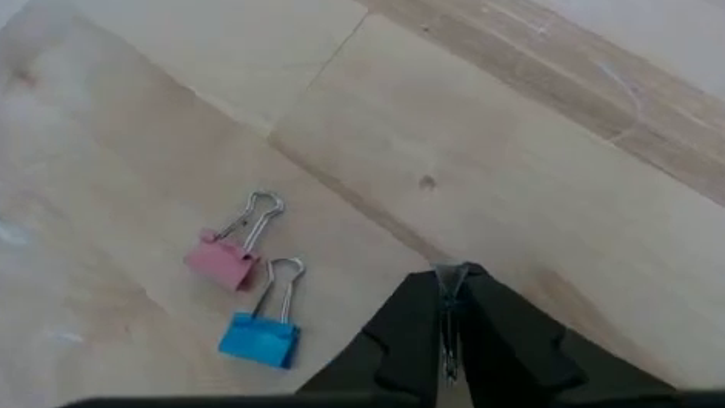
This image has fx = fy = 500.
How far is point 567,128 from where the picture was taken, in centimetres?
11 centimetres
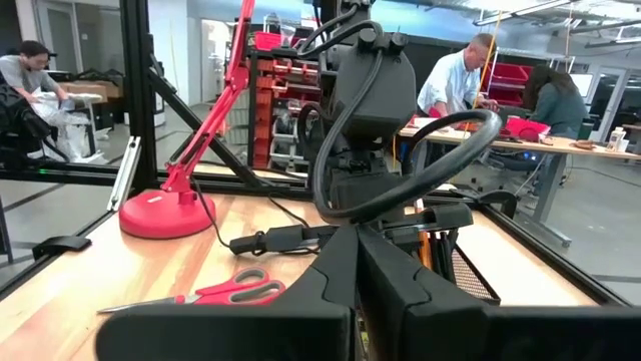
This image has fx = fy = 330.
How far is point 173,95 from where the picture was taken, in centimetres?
60 centimetres
